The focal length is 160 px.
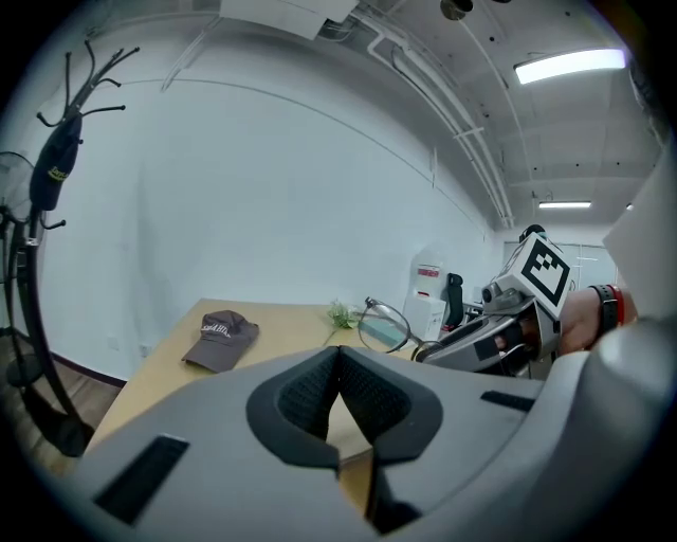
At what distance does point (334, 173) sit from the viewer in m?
1.156

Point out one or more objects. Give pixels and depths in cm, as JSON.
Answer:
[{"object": "cap", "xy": [220, 339], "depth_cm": 34.4}]

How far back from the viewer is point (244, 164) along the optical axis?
83.8 centimetres

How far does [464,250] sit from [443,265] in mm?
1565

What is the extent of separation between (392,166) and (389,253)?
3.053ft

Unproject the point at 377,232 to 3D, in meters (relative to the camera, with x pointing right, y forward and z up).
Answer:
(0.340, 1.400, 0.332)

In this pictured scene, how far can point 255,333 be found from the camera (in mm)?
509

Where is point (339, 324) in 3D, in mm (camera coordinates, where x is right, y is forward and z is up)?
(-2, 767, -275)

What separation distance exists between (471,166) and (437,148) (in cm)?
141.5

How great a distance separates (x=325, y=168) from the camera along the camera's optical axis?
1116 mm

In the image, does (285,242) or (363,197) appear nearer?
(285,242)

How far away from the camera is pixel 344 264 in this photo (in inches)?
49.28

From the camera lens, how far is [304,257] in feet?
3.564

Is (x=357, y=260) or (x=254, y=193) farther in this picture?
(x=357, y=260)

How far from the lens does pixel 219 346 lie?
1.085 ft

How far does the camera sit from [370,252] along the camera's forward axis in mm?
1375

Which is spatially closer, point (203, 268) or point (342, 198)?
point (203, 268)

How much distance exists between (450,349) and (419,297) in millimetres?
1619
